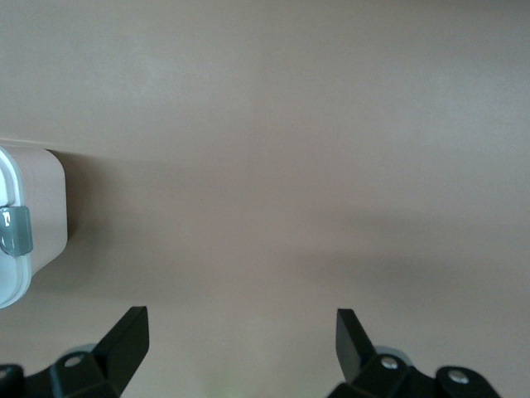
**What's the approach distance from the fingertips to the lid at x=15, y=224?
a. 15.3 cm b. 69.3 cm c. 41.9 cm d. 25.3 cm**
d.

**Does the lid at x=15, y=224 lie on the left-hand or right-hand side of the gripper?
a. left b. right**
a.

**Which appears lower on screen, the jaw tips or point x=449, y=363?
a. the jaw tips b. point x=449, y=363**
b.

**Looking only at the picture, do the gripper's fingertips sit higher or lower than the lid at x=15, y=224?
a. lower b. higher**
a.

